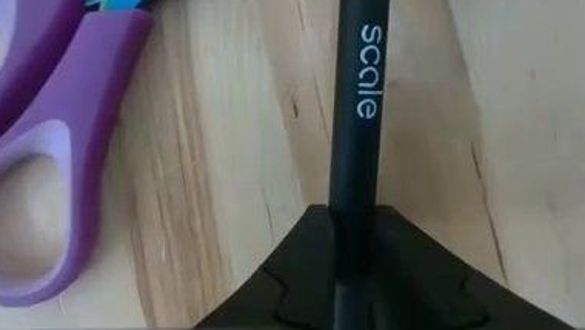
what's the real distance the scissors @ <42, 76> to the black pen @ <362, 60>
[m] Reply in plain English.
Looks like 0.070m.
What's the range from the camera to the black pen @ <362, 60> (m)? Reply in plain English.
It's about 0.094m away.
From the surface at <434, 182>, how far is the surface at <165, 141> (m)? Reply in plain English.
Estimated: 0.063m.
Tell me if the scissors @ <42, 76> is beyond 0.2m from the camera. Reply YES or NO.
NO
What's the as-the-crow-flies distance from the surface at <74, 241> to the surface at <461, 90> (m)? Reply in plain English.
Just about 0.094m.
